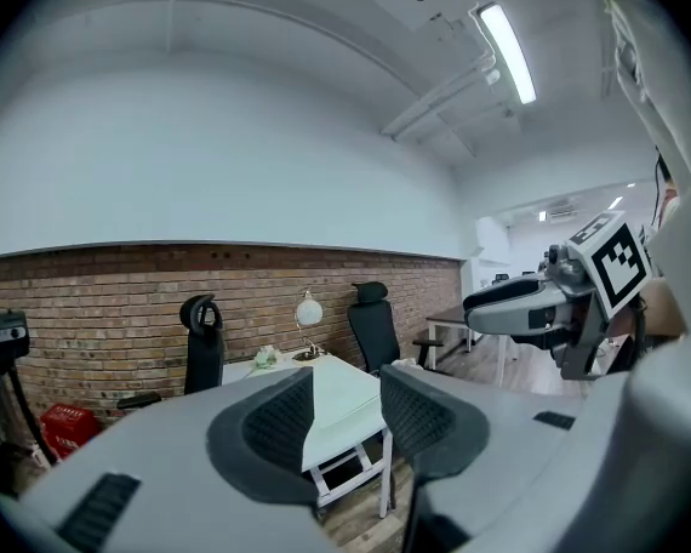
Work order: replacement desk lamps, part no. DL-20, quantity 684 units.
The surface at (309, 134) is how far from the camera?

About 1.119 m

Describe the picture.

A wide-angle view past dark gripper jaws shows an office with a white table, black chairs, a lamp and a wall that is brick below and white above.

Which of the surface at (373, 353) and the surface at (430, 357) is the camera farther from?

The surface at (430, 357)

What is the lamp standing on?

The lamp is on the white table.

Which is at less depth: the surface at (446, 318) or the table at pixel (349, 398)?

The table at pixel (349, 398)

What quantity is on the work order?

The work order lists 684 units.

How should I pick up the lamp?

Grip it gently by its stand or base.

Estimate the distance that separates the table at pixel (349, 398) and the surface at (430, 357).

About 1.533 m

